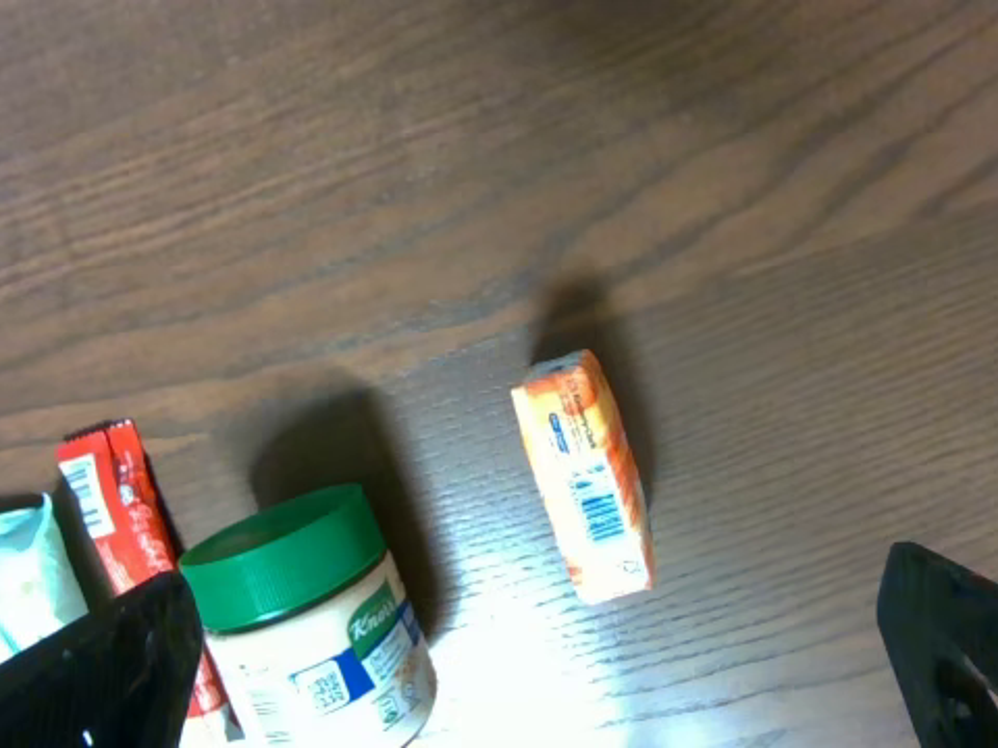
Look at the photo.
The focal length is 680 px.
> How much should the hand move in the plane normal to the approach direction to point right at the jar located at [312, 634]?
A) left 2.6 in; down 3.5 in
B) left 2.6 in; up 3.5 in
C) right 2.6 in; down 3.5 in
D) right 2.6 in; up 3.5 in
A)
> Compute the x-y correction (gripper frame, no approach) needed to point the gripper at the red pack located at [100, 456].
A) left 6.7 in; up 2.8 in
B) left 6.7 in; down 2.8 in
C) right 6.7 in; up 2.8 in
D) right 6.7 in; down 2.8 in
B)
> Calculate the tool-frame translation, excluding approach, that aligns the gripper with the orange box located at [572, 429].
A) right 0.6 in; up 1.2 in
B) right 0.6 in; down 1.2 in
B)
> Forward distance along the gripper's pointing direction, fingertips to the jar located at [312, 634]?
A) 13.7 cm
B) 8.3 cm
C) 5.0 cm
B)
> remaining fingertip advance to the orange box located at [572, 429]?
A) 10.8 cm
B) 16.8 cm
A)
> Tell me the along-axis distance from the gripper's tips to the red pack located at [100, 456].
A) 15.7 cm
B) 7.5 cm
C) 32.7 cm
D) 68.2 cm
A)
